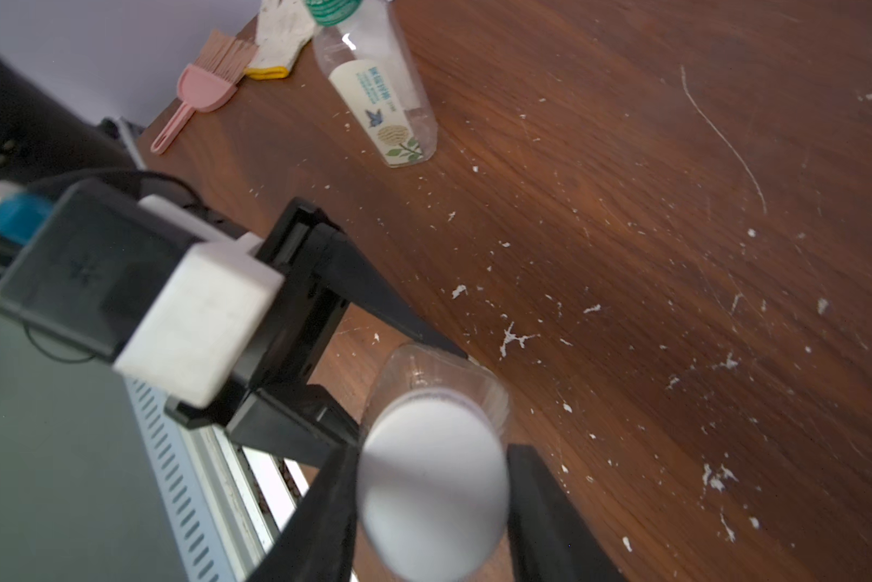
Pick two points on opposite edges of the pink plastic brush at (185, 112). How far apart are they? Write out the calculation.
Physical size ≈ 19.0 cm
Edges: (156, 153), (239, 39)
Apparent size = √((239 - 156)² + (153 - 39)²) = 141 px
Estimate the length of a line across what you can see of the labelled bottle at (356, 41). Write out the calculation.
Physical size ≈ 6.5 cm
Edges: (316, 58), (397, 24)
Apparent size = √((397 - 316)² + (58 - 24)²) = 88 px
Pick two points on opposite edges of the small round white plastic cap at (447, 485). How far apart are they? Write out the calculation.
Physical size ≈ 3.3 cm
Edges: (357, 485), (508, 485)
Apparent size = 508 - 357 = 151 px
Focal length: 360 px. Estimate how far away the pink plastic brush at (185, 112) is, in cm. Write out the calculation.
Distance from the camera = focal length × physical size / apparent size = 360 × 19.0 / 141 = 48.5 cm
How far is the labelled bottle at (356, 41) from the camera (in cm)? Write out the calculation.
Distance from the camera = focal length × physical size / apparent size = 360 × 6.5 / 88 = 26.6 cm
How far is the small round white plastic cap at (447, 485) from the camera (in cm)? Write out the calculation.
Distance from the camera = focal length × physical size / apparent size = 360 × 3.3 / 151 = 7.9 cm
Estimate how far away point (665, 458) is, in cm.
23.9
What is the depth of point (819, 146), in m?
0.273
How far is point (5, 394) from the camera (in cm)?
43.5
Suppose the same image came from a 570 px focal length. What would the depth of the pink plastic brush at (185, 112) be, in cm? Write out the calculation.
Distance from the camera = focal length × physical size / apparent size = 570 × 19.0 / 141 = 76.8 cm
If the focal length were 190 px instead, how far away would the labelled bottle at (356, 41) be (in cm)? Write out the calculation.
Distance from the camera = focal length × physical size / apparent size = 190 × 6.5 / 88 = 14.0 cm
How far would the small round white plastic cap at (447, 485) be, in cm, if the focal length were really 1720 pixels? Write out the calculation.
Distance from the camera = focal length × physical size / apparent size = 1720 × 3.3 / 151 = 37.6 cm
